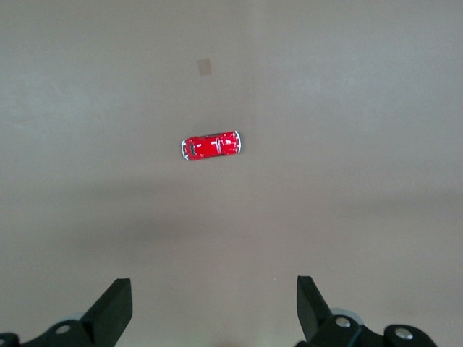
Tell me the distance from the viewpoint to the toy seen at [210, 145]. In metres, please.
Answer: approximately 0.543 metres
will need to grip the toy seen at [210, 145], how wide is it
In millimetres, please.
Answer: approximately 42 millimetres
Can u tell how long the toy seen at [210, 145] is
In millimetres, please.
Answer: approximately 118 millimetres
